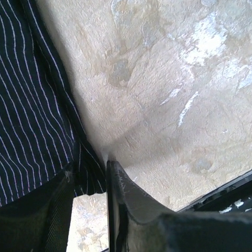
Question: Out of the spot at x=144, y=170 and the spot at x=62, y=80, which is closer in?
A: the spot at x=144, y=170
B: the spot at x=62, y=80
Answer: B

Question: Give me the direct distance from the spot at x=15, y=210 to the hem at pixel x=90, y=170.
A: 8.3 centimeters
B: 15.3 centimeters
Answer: A

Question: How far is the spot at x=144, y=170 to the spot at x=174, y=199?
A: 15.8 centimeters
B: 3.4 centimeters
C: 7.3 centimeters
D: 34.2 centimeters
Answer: B

